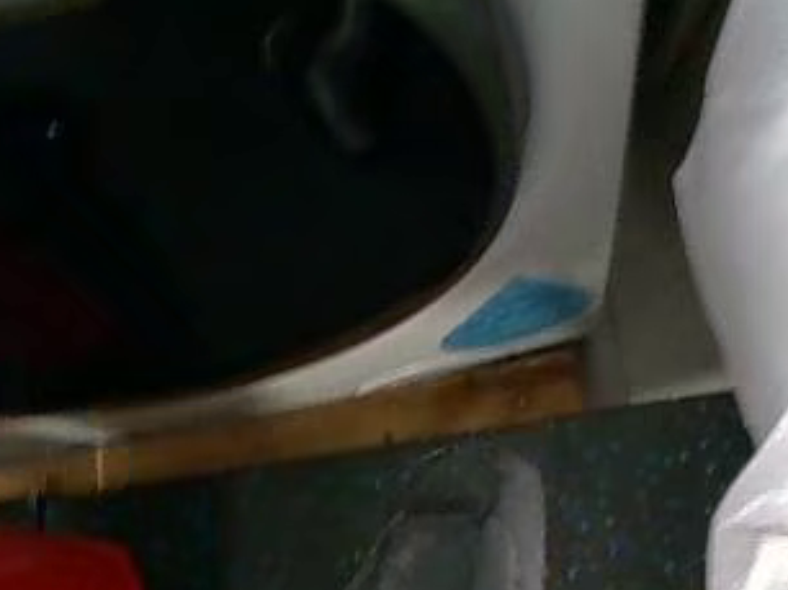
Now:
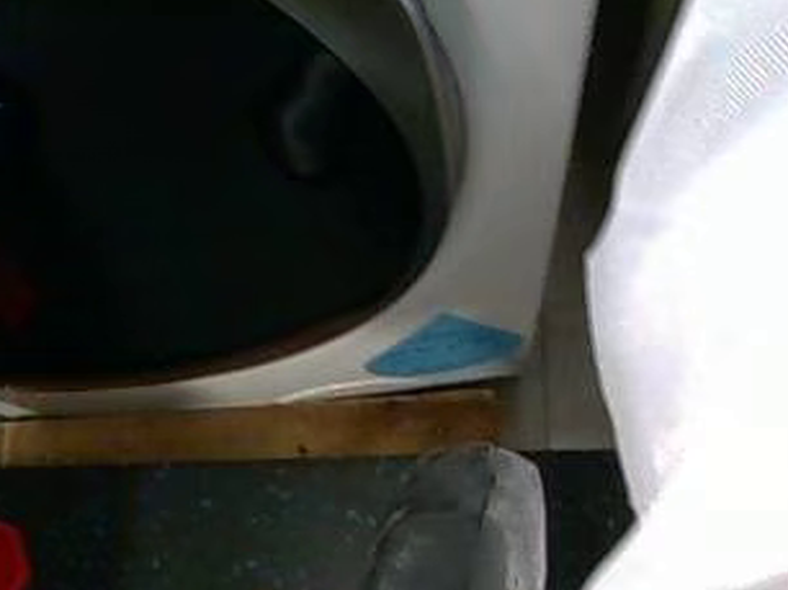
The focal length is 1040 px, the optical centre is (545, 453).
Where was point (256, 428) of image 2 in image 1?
[340, 421]
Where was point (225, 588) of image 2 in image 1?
[332, 582]
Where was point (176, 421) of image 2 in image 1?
[261, 425]
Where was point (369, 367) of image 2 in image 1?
[446, 343]
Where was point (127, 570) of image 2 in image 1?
[234, 576]
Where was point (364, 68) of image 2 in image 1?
[417, 10]
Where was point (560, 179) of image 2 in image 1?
[622, 112]
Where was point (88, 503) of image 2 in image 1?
[188, 515]
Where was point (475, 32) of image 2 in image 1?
out of view
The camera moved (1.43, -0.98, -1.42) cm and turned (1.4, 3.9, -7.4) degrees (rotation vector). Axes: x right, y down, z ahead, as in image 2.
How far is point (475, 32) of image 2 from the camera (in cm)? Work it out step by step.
Match in image 1: out of view, so can't triangulate
Depth by eye: about 35.1 cm
